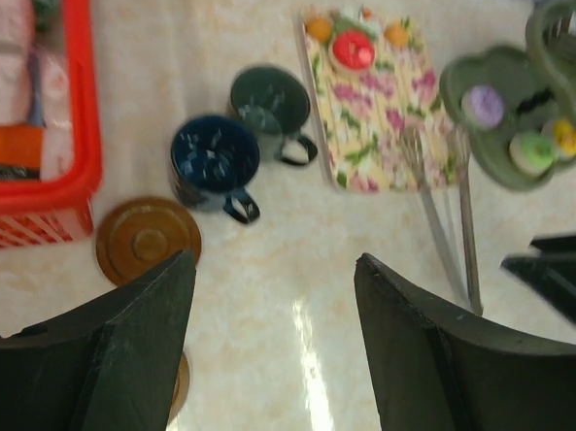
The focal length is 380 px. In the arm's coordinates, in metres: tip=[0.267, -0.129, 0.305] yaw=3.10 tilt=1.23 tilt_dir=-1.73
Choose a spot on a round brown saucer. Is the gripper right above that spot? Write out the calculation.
Round brown saucer: pixel (145, 230)
Going straight down, the gripper lands at: (195, 318)
Gap right in the picture ≈ -0.061 m
Gap up in the picture ≈ 0.091 m
Picture right, in the arm's axes = (cos(yaw), sin(yaw)) = (cos(3.10), sin(3.10)) = (-0.999, 0.042)
Picture up, in the arm's axes = (-sin(yaw), cos(yaw)) = (-0.042, -0.999)
Move = gap right · picture right + gap up · picture up = -0.061 · (-0.999, 0.042) + 0.091 · (-0.042, -0.999) = (0.057, -0.093) m
New position = tip + move = (0.267, -0.129) + (0.057, -0.093) = (0.324, -0.222) m
Length of the move = √(0.057² + (-0.093)²) = 0.109 m
Lined up (within 0.02 m)? 0.109 ≥ 0.02, so no
